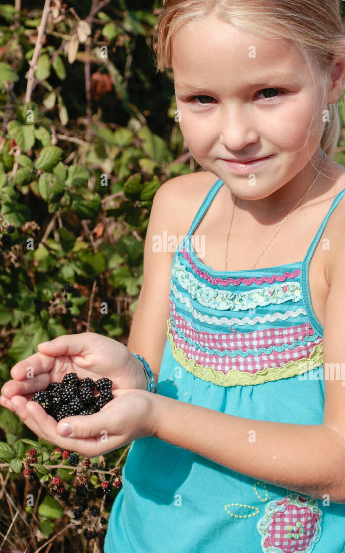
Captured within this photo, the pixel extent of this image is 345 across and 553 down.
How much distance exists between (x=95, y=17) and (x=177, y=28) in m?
2.04

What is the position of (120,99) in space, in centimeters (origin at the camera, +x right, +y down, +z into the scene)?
(-26, -89, 331)

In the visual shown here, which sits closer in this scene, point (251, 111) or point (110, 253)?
point (251, 111)

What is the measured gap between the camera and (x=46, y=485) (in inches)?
81.3

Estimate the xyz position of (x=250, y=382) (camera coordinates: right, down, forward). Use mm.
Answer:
(167, 226, 1410)

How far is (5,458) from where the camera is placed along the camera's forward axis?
1863 millimetres

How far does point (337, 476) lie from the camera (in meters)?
1.24

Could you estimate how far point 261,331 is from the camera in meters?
1.40

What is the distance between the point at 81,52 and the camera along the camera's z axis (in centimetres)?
300

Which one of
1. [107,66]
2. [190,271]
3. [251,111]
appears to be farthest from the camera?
[107,66]

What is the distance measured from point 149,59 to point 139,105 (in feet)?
0.81

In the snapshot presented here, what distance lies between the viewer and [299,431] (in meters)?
1.24

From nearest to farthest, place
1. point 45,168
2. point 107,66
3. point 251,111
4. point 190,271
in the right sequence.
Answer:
point 251,111
point 190,271
point 45,168
point 107,66

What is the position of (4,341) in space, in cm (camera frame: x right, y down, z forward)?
(-65, 25, 256)

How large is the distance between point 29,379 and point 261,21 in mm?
834

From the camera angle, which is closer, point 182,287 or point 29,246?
point 182,287

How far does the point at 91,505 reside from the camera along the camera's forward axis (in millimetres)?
1947

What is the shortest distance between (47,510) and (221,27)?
1.47m

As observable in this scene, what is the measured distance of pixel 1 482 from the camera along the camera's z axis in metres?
2.16

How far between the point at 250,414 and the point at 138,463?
1.04ft

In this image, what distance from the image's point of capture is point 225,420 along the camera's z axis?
1273mm

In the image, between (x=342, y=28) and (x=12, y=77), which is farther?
(x=12, y=77)

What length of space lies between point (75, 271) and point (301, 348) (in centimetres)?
123
